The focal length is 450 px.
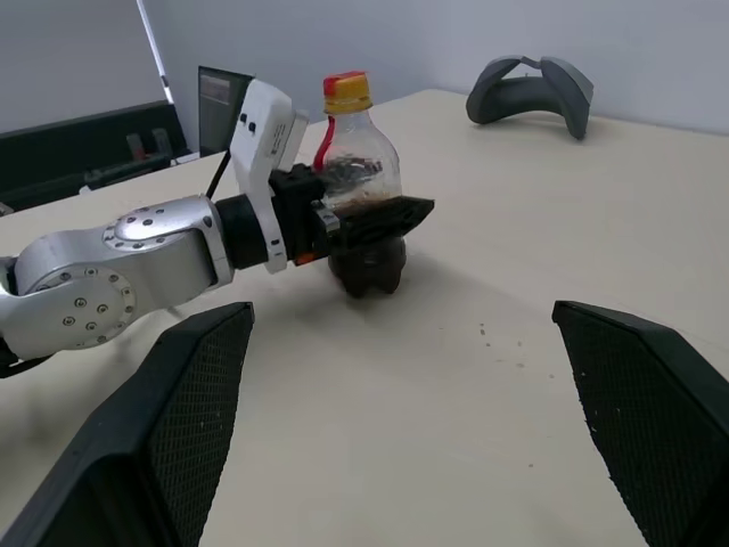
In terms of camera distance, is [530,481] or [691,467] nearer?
[691,467]

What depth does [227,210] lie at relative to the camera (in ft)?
0.94

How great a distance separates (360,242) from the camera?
0.30m

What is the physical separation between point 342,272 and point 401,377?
3.61 inches

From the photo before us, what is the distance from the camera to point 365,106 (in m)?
0.29

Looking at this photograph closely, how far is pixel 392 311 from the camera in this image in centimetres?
33.7

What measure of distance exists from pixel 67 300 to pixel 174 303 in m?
0.06

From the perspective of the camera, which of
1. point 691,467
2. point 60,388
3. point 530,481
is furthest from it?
point 60,388

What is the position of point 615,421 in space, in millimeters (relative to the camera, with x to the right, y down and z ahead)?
(46, 26, 80)

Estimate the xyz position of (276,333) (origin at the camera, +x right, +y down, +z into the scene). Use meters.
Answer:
(-0.061, 0.043, 0.332)

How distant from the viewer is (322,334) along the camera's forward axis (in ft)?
1.07

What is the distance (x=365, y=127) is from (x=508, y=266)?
16.5 cm

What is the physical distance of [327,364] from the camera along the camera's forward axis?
0.30 m

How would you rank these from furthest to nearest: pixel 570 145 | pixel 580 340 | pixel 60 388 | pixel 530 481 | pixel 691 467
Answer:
1. pixel 570 145
2. pixel 60 388
3. pixel 530 481
4. pixel 580 340
5. pixel 691 467

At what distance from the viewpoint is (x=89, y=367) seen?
0.32 m

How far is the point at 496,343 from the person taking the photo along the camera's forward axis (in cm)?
29.8

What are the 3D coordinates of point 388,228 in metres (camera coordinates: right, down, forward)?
(0.020, -0.032, 0.310)

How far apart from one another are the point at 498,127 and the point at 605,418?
2.162 ft

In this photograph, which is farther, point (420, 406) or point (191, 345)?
point (420, 406)

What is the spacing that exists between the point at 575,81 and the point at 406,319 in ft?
1.43

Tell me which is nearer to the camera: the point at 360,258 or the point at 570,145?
the point at 360,258

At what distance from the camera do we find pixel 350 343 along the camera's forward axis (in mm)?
315

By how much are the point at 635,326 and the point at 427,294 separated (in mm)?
275
